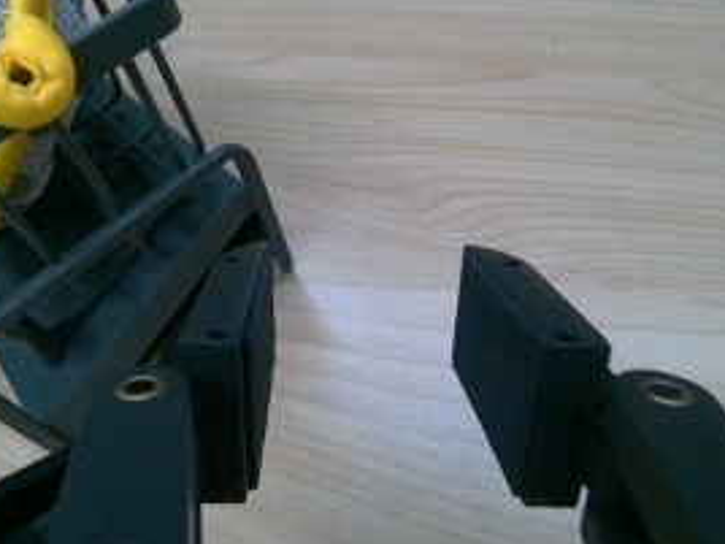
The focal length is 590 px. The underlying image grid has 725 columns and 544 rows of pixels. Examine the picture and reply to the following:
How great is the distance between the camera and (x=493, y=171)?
21.2 centimetres

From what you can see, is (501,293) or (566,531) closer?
(501,293)

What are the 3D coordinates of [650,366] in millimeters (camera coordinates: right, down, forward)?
(77, 26, 164)

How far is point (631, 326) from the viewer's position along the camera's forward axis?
0.17 metres

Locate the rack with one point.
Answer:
(85, 274)

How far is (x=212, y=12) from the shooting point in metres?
0.31

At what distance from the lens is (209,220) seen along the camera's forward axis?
0.17 meters

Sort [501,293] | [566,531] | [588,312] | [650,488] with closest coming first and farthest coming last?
[650,488] < [501,293] < [566,531] < [588,312]

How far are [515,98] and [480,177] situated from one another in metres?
0.04

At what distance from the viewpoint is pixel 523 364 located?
8.1 centimetres

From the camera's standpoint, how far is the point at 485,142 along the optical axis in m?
0.22

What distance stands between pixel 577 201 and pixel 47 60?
160mm

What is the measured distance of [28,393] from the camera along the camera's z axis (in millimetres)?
158

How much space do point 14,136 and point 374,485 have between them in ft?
0.39

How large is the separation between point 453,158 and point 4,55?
151 millimetres

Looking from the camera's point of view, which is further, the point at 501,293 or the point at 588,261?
the point at 588,261

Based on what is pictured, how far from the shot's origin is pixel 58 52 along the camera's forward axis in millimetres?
107

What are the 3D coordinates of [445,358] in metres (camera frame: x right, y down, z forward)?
(0.024, 0.025, 0.174)
